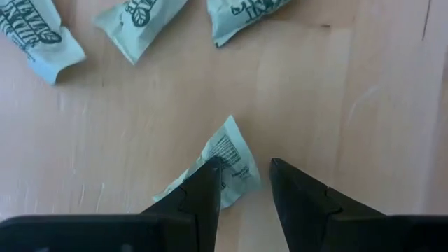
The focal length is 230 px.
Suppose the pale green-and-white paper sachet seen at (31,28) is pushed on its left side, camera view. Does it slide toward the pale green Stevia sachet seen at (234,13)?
yes
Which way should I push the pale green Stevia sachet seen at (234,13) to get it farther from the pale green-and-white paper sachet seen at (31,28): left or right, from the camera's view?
right
